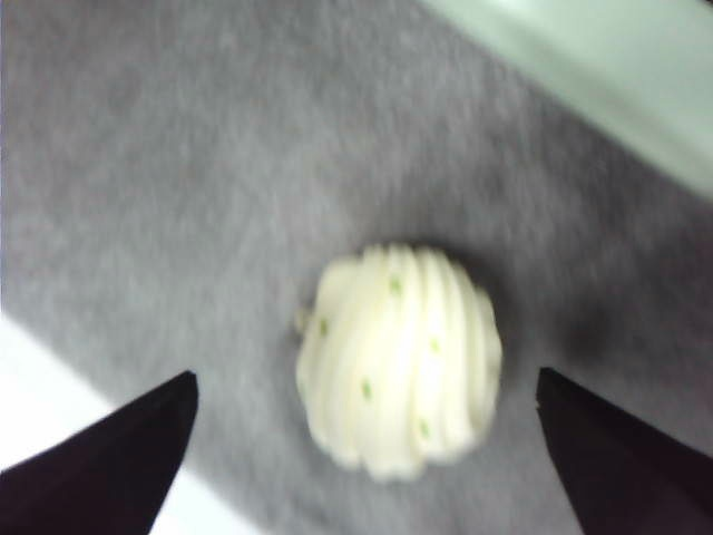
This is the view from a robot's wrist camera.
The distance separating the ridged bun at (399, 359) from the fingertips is 16 millimetres.
